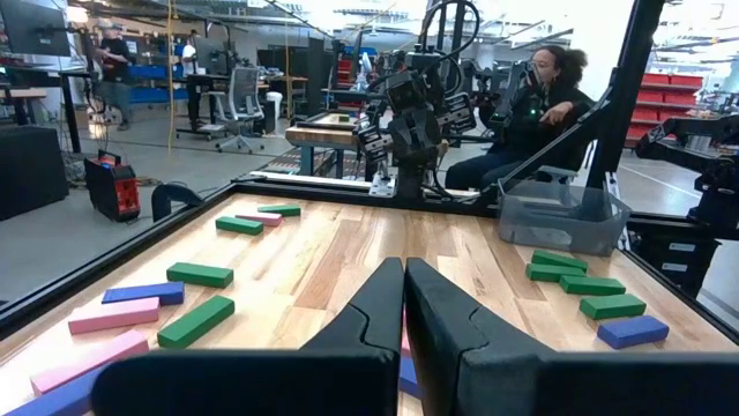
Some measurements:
- Depth of the point at (454, 326) from the viewer? Use centimeters. Roughly is fine.
- 7 cm
- Looking at this photo, what's the depth of the point at (57, 272)? Use centimeters. Roughly is fine.
- 201 cm
- How far is the point at (454, 326) from the point at (293, 41)? Use centimeters. Roughly is fine.
- 534 cm
- the depth at the point at (258, 109)? Use centimeters. Roughly is fine.
- 516 cm
- Range to the point at (293, 41)? Use centimeters. Roughly is fine.
- 481 cm
- If you measured from the camera, would the point at (224, 168) or the point at (592, 320) be closer?
- the point at (592, 320)
- Give the 3D distance separating the point at (258, 109) and the point at (233, 110). Use centimeters. Roughly is fine.
- 36 cm
